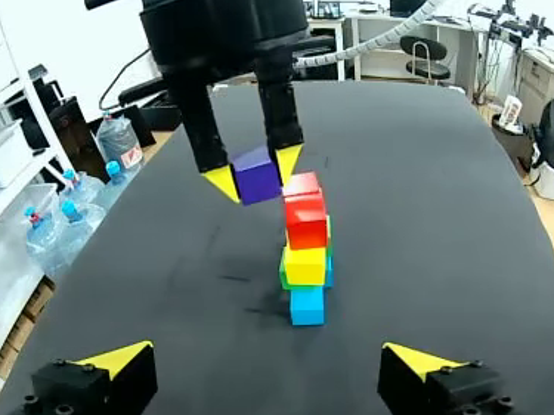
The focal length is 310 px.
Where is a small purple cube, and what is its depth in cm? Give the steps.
Pixel: (256, 172)
Opposite edges: (251, 151), (262, 200)
Size in pixels = sqrt((262 - 251)^2 + (200 - 151)^2) = 50 px
True size: about 3.8 cm
Depth = focal length * true size / size in pixels = 310 * 3.8 / 50 = 23.6 cm
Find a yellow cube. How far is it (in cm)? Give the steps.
Pixel: (305, 265)
Opposite edges: (284, 266), (325, 266)
Size in pixels = 325 - 284 = 41 px
True size: about 3.3 cm
Depth = focal length * true size / size in pixels = 310 * 3.3 / 41 = 25.0 cm
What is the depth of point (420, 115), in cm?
56.1
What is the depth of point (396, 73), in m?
2.496
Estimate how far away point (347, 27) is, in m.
2.244
